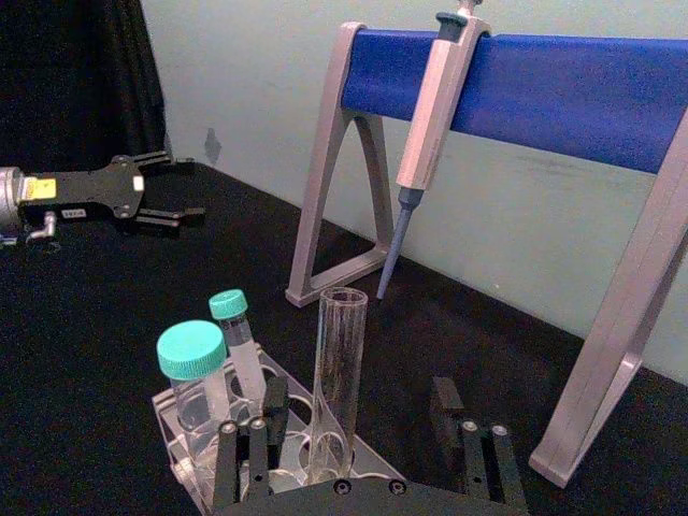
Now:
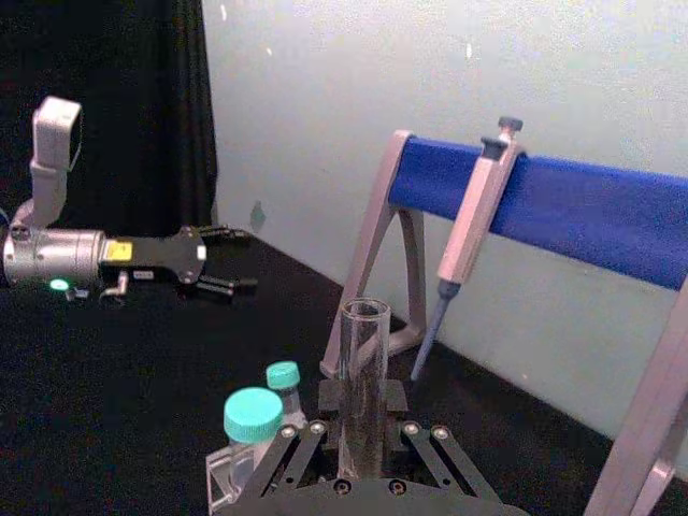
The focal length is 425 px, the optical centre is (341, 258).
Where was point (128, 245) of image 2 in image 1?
[51, 182]
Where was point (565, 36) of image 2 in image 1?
out of view
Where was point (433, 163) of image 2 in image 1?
[387, 56]
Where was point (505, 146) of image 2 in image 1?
[464, 23]
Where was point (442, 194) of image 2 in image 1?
[399, 92]
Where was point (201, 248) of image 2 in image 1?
[138, 179]
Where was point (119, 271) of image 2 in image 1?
[45, 211]
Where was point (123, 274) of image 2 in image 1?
[49, 214]
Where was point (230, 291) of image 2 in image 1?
[175, 223]
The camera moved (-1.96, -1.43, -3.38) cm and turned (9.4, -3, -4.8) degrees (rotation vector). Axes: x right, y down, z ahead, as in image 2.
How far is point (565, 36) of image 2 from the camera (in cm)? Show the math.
Same point in image 1: out of view, so can't triangulate
Depth by eye ≈ 39.7 cm
